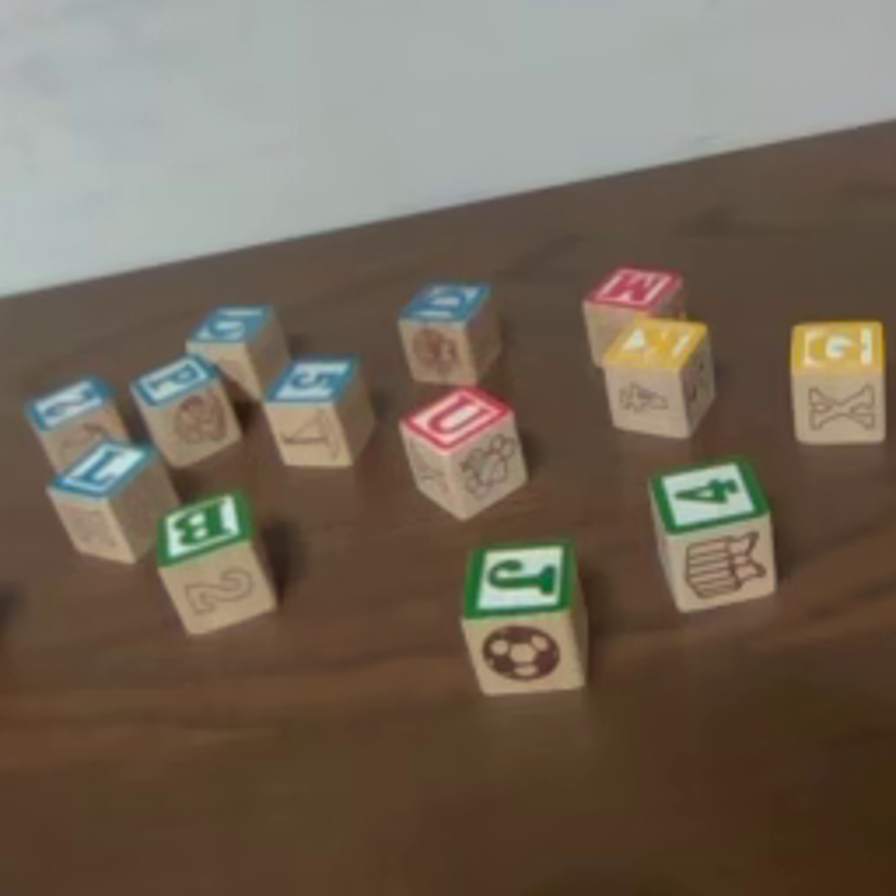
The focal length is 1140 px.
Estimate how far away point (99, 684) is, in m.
0.358
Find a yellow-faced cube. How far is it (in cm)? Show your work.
Pixel: (656, 362)
Opposite edges: (658, 320), (658, 432)
Span in pixels = 432 − 320 = 112 px
Physical span ≈ 4.0 cm
Depth = focal length × physical span / span in pixels = 1140 × 4.0 / 112 = 40.7 cm
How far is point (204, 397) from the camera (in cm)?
44.6
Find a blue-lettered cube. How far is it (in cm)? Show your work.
Pixel: (113, 491)
Opposite edges: (88, 453), (147, 552)
Span in pixels = √((147 − 88)² + (552 − 453)²) = 115 px
Physical span ≈ 4.1 cm
Depth = focal length × physical span / span in pixels = 1140 × 4.1 / 115 = 40.6 cm
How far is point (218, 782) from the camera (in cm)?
31.6
